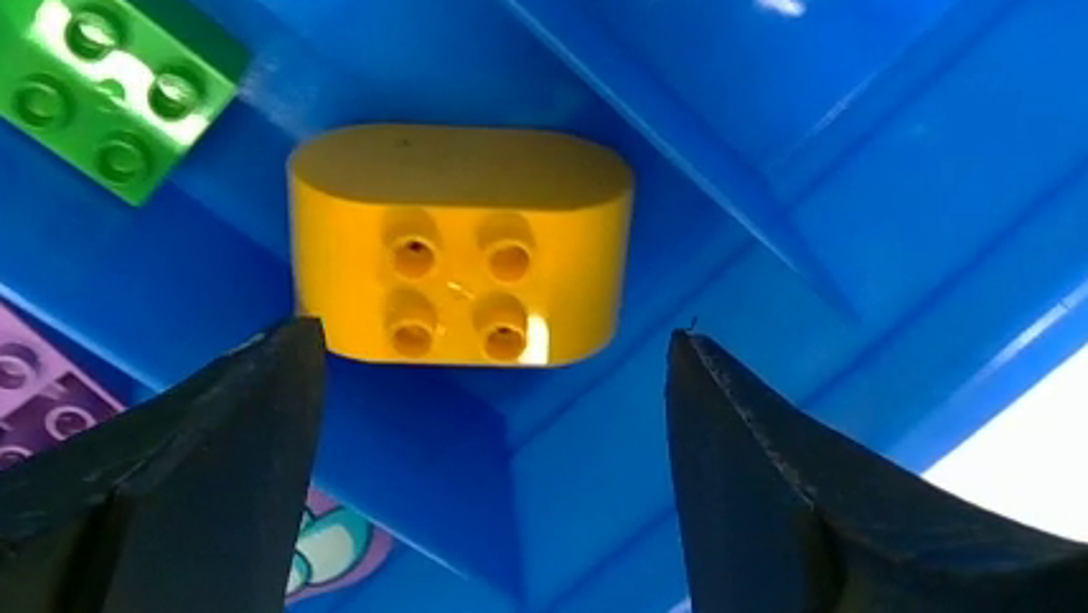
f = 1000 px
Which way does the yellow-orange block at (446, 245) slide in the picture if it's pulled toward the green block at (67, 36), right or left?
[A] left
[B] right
A
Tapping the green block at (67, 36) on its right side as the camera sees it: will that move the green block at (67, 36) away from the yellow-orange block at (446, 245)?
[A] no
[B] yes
B
